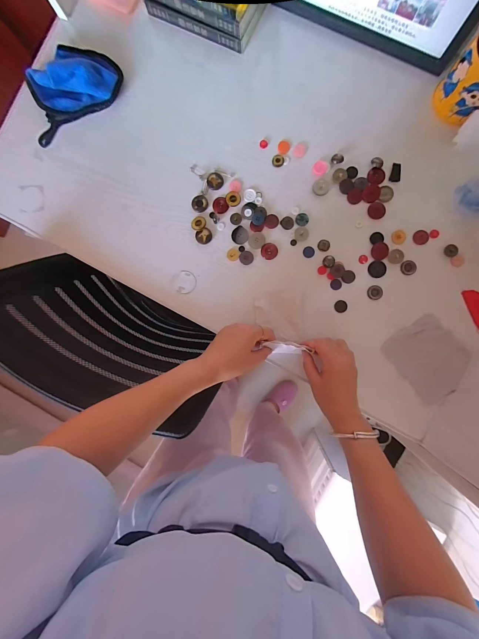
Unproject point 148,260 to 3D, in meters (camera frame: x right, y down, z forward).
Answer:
(-0.164, -0.106, 0.491)

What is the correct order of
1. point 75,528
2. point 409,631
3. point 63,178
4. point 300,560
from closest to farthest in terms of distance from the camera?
point 75,528
point 409,631
point 300,560
point 63,178

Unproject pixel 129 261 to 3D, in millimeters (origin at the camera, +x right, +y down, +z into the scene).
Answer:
(-198, -105, 492)

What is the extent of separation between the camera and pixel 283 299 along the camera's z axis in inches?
18.27

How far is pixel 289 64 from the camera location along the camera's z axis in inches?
18.62

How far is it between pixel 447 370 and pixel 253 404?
95.0 cm

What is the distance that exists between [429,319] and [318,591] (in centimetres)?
41.1

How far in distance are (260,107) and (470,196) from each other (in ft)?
1.241

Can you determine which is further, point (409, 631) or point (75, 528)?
point (409, 631)

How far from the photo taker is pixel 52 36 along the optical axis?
1.703ft

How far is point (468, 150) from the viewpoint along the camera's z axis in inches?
16.64

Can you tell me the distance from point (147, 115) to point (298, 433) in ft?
3.863

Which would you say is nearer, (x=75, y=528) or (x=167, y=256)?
(x=75, y=528)

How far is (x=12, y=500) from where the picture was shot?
0.677 ft

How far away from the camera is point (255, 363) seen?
0.407 m

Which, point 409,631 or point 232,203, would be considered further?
point 232,203

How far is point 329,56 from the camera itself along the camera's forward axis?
0.477 metres

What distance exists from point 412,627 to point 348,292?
1.263 ft

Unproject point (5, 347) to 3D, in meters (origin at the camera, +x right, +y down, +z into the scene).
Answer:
(-0.356, 0.042, 0.415)

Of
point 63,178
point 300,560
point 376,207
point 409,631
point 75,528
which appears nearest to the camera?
point 75,528

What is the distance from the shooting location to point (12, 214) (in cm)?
51.8

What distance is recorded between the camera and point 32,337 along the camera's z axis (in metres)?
0.450

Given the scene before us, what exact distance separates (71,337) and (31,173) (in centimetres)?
31.2
